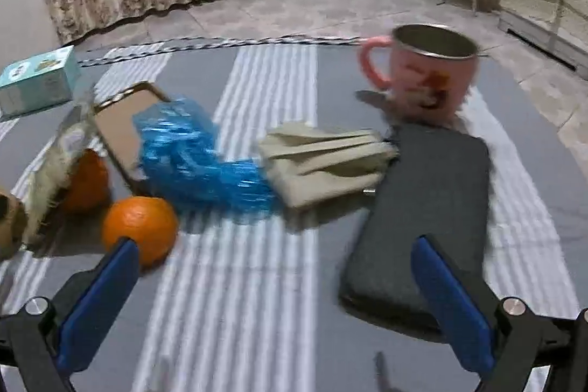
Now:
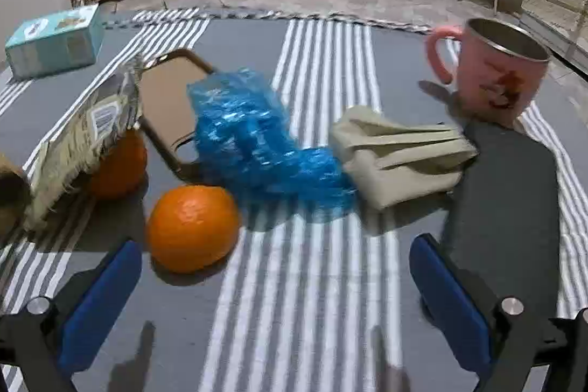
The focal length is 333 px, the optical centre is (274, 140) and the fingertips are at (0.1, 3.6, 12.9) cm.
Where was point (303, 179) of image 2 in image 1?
[224, 187]
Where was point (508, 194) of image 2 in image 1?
[429, 190]
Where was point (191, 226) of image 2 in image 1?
[133, 230]
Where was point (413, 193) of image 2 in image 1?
[327, 194]
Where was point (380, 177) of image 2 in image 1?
[295, 182]
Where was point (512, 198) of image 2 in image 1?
[434, 193]
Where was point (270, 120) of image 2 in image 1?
[197, 139]
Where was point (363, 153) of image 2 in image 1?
[280, 162]
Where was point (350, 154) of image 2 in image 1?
[270, 163]
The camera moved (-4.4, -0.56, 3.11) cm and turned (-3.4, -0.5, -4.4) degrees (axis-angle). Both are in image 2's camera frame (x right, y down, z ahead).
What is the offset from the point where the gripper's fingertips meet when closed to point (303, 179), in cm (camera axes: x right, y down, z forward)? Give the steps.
Same point in image 1: (224, 187)
Lens distortion: small
Corrected for the turn = (224, 187) rotated by (3.4, 0.5, 4.4) degrees = (225, 163)
Shift in x = 225 - 303 = -78 px
Pixels from centre = 225 - 274 = -49 px
Depth = (focal length * move right - pixels from centre * move ahead) / shift = (333 * (-4.4) - (-49) * 3.11) / (-78) = (-1465.2 - (-152.39)) / (-78) = -1312.81 / (-78) = 16.8 cm
Right of the camera = (x - centre x) * depth / focal length = (303 - 274) * 16.8 / 333 = 1.5 cm
Down from the camera = (y - centre y) * depth / focal length = (179 - 140) * 16.8 / 333 = 2.0 cm
Offset = (right, down, depth) - fingertips = (1.5, 2.0, 16.8) - (0.1, 3.6, 12.9) = (1.4, -1.6, 3.9) cm
Between the fingers? no
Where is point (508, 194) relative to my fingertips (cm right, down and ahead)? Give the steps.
Same point in image 1: (429, 190)
Lens distortion: too large to triangulate
Depth by eye ~ 16.3 cm
Right of the camera ~ 14.2 cm
Down from the camera ~ 3.3 cm
Offset = (right, down, depth) - fingertips = (14.2, 3.3, 16.3) - (0.1, 3.6, 12.9) = (14.1, -0.3, 3.4) cm
Between the fingers? no
